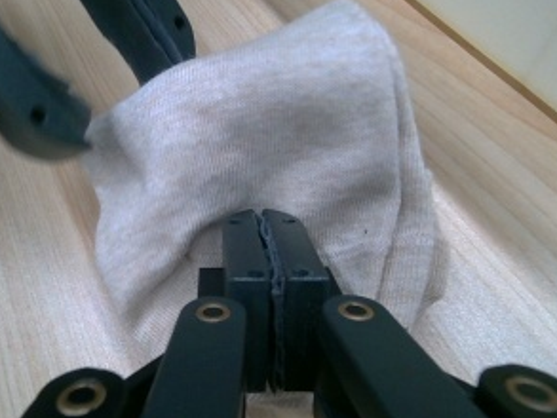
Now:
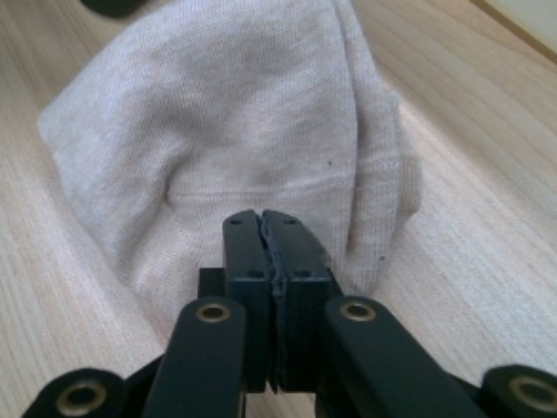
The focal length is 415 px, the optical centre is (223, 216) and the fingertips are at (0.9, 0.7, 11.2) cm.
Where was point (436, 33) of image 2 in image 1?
[473, 116]
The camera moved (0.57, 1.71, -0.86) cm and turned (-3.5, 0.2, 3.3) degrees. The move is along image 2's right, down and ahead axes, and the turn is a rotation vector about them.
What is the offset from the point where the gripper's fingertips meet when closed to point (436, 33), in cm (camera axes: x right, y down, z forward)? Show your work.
In image 1: (473, 116)
Lens distortion: small
With the camera's turn undone = (473, 116) rotated by (3.5, -0.2, -3.3) degrees = (468, 74)
Parallax in y = 74 - 33 = 41 px
Pixels from centre = 74 - 216 = -142 px
Depth = (focal length * move down - pixels from centre * move ahead) / parallax = (415 * 1.71 - (-142) * (-0.86)) / 41 = (709.65 - 122.12) / 41 = 587.53 / 41 = 14.3 cm
Right of the camera = (x - centre x) * depth / focal length = (436 - 223) * 14.3 / 415 = 7.3 cm
Down from the camera = (y - centre y) * depth / focal length = (33 - 216) * 14.3 / 415 = -6.3 cm
Offset = (right, down, depth) - fingertips = (7.3, -6.3, 14.3) - (0.9, 0.7, 11.2) = (6.4, -7.0, 3.1) cm
Would the fingertips close on that exact spot? no
